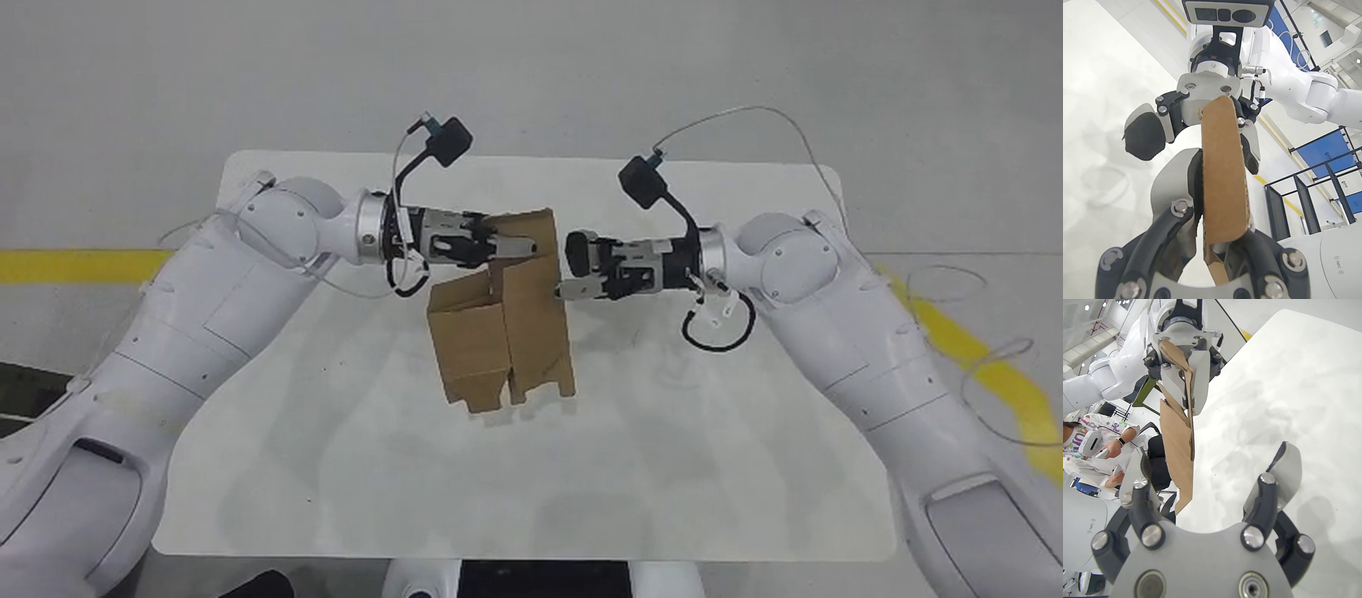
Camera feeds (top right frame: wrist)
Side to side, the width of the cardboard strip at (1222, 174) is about 0.9 inches.
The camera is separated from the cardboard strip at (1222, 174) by 3.9 inches.
